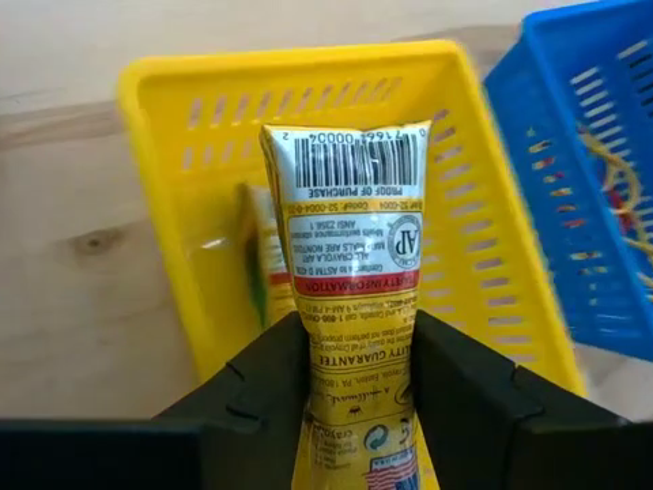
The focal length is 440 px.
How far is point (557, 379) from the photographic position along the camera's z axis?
0.144 meters

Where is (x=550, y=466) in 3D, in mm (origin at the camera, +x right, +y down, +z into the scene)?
(27, 26, 52)

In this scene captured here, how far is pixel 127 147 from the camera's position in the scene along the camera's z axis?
15.4 centimetres

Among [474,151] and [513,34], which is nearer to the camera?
[474,151]

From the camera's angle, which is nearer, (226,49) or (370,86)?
(370,86)

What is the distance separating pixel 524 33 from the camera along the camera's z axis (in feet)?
0.556

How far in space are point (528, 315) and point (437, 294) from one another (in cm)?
3.8

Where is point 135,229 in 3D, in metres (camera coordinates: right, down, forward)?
(-0.066, -0.005, 0.150)

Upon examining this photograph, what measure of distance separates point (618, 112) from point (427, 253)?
15.6 centimetres

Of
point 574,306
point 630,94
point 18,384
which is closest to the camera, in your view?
point 18,384

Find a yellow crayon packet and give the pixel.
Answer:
(347,233)

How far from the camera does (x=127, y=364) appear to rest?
0.142 m

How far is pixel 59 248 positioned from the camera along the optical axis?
5.49 inches

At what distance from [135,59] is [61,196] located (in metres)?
0.058

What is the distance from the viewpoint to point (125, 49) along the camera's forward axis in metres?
0.161

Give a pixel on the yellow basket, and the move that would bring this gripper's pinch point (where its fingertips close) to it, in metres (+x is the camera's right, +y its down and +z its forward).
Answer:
[185, 150], offset (-0.052, -0.050, 0.027)

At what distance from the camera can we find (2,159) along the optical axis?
0.450 feet

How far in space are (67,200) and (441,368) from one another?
129 mm

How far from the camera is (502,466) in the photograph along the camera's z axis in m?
0.063
